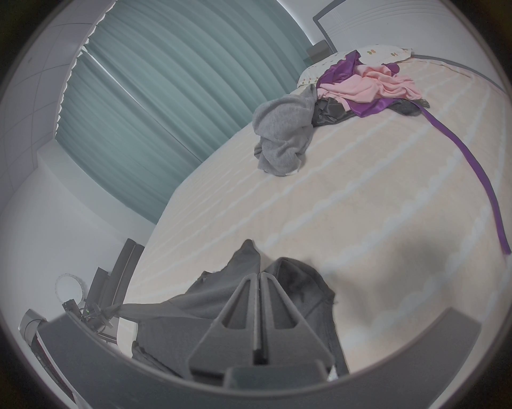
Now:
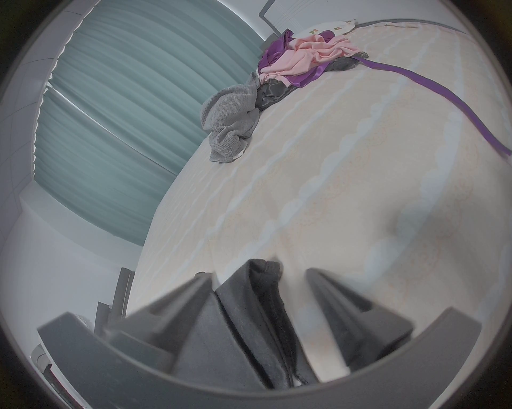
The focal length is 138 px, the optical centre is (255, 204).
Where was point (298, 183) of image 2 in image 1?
[361, 231]
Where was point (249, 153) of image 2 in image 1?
[305, 175]
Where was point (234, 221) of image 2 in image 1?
[292, 246]
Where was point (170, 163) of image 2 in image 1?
[196, 147]
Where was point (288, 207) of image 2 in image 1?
[351, 251]
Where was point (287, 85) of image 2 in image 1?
[346, 109]
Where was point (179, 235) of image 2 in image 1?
[213, 234]
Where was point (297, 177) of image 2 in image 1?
[361, 225]
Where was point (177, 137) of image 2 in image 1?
[209, 124]
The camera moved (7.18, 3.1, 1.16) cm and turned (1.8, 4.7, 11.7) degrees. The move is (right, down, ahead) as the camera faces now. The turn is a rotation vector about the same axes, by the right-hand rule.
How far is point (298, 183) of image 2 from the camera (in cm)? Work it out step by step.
Same point in image 1: (361, 231)
Lens distortion: too large to triangulate
Estimated depth ≈ 12.9 cm
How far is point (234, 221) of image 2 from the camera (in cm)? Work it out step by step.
Same point in image 1: (292, 246)
Lens distortion: small
With the camera's turn undone = (292, 246) rotated by (-1.8, -4.7, -11.7) degrees = (288, 243)
Disparity in x = 288 − 234 = 54 px
Pixels from centre = 288 − 255 = 33 px
Depth = (focal length × move right − pixels from centre × move ahead) ÷ disparity = (138 × 7.18 − 33 × 1.16) ÷ 54 = (990.84 − 38.28) ÷ 54 = 952.56 ÷ 54 = 17.6 cm
